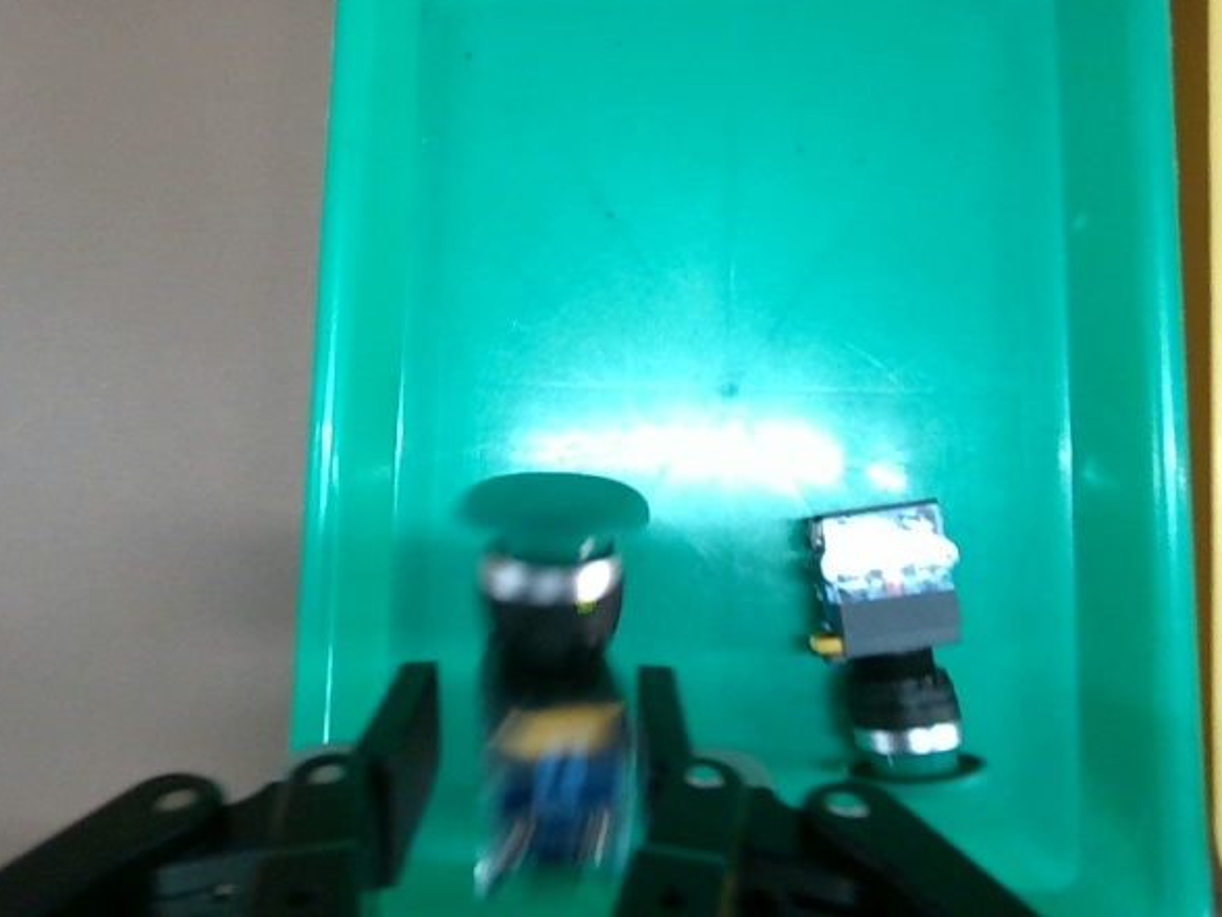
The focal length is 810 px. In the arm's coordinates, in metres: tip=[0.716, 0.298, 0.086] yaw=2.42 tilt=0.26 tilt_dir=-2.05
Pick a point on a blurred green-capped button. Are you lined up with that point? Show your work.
Blurred green-capped button: at (553, 606)
Going straight down, the gripper lands at: (540, 714)
Gap right in the picture ≈ 0.004 m
Gap up in the picture ≈ 0.022 m
Picture right, in the arm's axes = (cos(yaw), sin(yaw)) = (cos(2.42), sin(2.42)) = (-0.751, 0.661)
Picture up, in the arm's axes = (-sin(yaw), cos(yaw)) = (-0.661, -0.751)
Move = gap right · picture right + gap up · picture up = 0.004 · (-0.751, 0.661) + 0.022 · (-0.661, -0.751) = (-0.018, -0.014) m
New position = tip + move = (0.716, 0.298) + (-0.018, -0.014) = (0.698, 0.284) m
Distance to move = √((-0.018)² + (-0.014)²) = 0.023 m
Lined up (within 0.02 m)? 0.023 ≥ 0.02, so no
